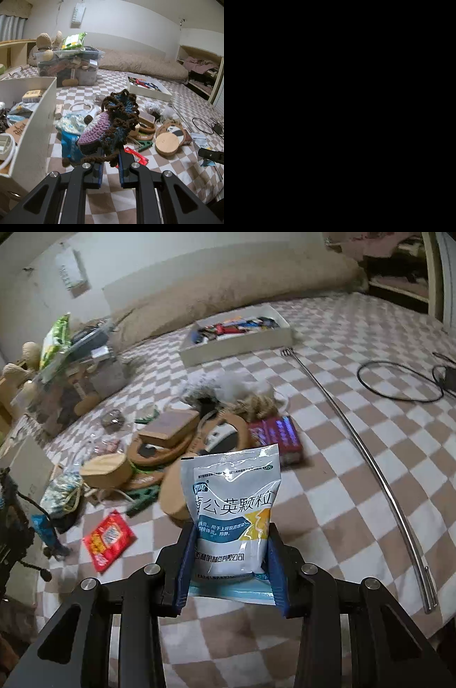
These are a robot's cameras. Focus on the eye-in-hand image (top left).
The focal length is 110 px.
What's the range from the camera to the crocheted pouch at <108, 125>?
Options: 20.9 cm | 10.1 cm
10.1 cm
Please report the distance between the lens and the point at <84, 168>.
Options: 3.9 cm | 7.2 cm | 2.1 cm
7.2 cm
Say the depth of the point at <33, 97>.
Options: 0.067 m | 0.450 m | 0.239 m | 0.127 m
0.239 m
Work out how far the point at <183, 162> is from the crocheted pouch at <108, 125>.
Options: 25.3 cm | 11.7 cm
25.3 cm
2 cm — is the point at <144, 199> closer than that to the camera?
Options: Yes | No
No
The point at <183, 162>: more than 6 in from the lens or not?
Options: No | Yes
Yes
